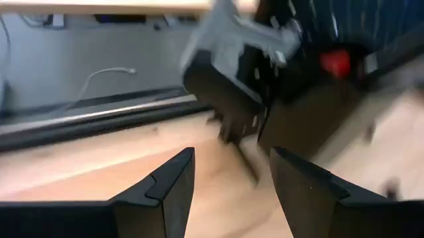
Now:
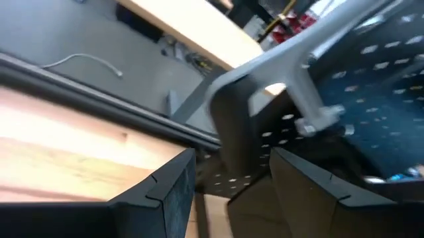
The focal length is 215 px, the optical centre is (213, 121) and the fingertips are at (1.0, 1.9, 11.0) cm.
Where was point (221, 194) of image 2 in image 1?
[251, 133]
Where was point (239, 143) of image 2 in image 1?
[232, 97]
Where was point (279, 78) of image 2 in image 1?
[227, 36]
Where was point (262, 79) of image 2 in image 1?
[211, 45]
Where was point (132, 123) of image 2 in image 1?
[153, 118]
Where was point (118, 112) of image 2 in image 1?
[135, 116]
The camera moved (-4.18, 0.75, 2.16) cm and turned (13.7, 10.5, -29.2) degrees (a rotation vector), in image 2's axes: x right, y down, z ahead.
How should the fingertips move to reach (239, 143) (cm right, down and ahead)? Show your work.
Match in image 1: (232, 97)
Lens distortion: small
Corrected for the turn = (232, 97) rotated by (-13.7, -10.5, 29.2) degrees = (190, 149)
Parallax in x = 190 − 239 = -49 px
Pixels from centre = 190 − 213 = -23 px
Depth = (focal length × move right − pixels from centre × move ahead) / parallax = (215 × (-4.18) − (-23) × 2.16) / (-49) = (-898.7 − (-49.68)) / (-49) = -849.02 / (-49) = 17.3 cm
Right of the camera = (x − centre x) × depth / focal length = (239 − 213) × 17.3 / 215 = 2.1 cm
Down from the camera = (y − centre y) × depth / focal length = (143 − 121) × 17.3 / 215 = 1.8 cm
From the fingertips = (right, down, depth) − fingertips = (2.1, 1.8, 17.3) − (1.0, 1.9, 11.0) = (1.1, -0.1, 6.3) cm
Is that point where the fingertips would close? no
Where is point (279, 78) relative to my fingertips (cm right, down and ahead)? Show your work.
Match in image 1: (227, 36)
Lens distortion: small
Corrected for the turn = (227, 36) rotated by (-13.7, -10.5, 29.2) degrees = (214, 97)
Parallax in x = 214 − 279 = -65 px
Pixels from centre = 214 − 213 = 1 px
Depth = (focal length × move right − pixels from centre × move ahead) / parallax = (215 × (-4.18) − 1 × 2.16) / (-65) = (-898.7 − 2.16) / (-65) = -900.86 / (-65) = 13.9 cm
Right of the camera = (x − centre x) × depth / focal length = (279 − 213) × 13.9 / 215 = 4.3 cm
Down from the camera = (y − centre y) × depth / focal length = (78 − 121) × 13.9 / 215 = -2.8 cm
From the fingertips = (right, down, depth) − fingertips = (4.3, -2.8, 13.9) − (1.0, 1.9, 11.0) = (3.3, -4.7, 2.9) cm
Is that point where the fingertips would close? no
